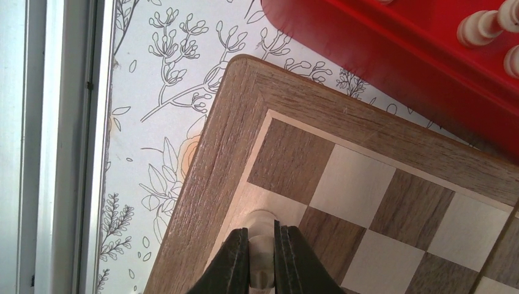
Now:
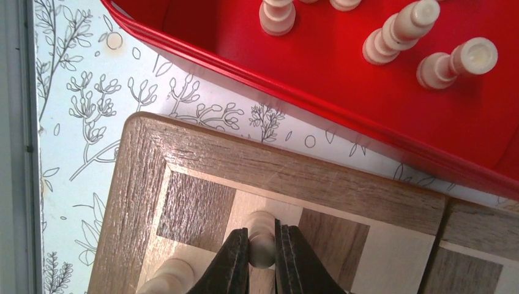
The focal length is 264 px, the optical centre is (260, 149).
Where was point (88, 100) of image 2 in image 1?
[171, 39]
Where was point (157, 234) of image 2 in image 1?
[247, 181]
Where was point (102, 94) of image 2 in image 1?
[187, 34]
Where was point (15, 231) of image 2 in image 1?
[73, 169]
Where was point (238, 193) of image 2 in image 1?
[336, 148]
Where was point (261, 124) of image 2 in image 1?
[347, 86]
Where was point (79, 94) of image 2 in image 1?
[161, 31]
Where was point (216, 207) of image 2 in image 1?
[312, 160]
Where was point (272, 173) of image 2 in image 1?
[372, 131]
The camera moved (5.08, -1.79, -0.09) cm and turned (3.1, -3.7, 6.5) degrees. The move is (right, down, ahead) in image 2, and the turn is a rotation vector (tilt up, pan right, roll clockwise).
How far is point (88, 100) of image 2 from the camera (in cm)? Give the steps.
Same point in image 1: (171, 39)
Lens distortion: small
With the camera's turn undone = (171, 39) rotated by (-3.1, 3.7, -6.5) degrees = (181, 67)
Shift in x = 181 - 88 = 93 px
Pixels from centre = 181 - 260 = -79 px
Depth = (focal length * move right - pixels from centre * move ahead) / shift = (264 * 5.08 - (-79) * (-0.09)) / 93 = (1341.12 - 7.11) / 93 = 1334.01 / 93 = 14.3 cm
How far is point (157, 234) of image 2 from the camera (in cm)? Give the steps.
Same point in image 1: (247, 181)
Lens distortion: small
With the camera's turn undone = (247, 181) rotated by (-3.1, 3.7, -6.5) degrees = (269, 196)
Shift in x = 269 - 157 = 112 px
Pixels from centre = 269 - 260 = 9 px
Depth = (focal length * move right - pixels from centre * move ahead) / shift = (264 * 5.08 - 9 * (-0.09)) / 112 = (1341.12 - (-0.81)) / 112 = 1341.93 / 112 = 12.0 cm
